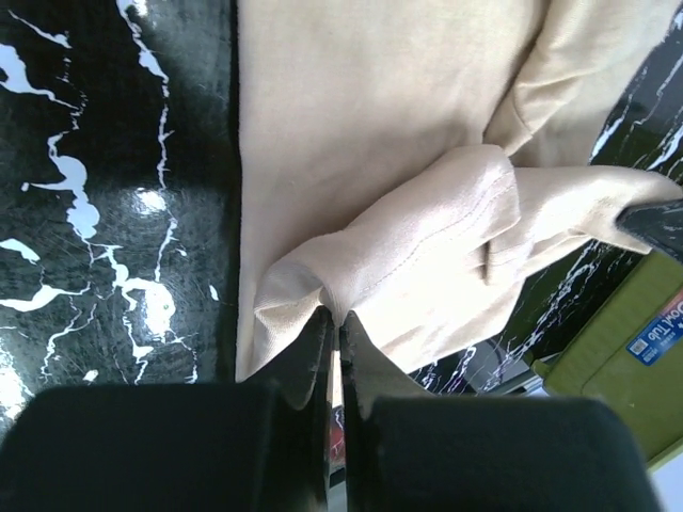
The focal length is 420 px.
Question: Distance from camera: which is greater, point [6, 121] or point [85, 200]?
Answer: point [85, 200]

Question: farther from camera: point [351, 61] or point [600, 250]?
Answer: point [600, 250]

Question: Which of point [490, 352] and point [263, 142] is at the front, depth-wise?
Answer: point [263, 142]

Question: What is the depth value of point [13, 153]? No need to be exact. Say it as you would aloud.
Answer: eleven centimetres

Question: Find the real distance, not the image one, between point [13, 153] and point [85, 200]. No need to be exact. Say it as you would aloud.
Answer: two centimetres

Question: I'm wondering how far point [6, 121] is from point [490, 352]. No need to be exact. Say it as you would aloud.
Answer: forty-four centimetres

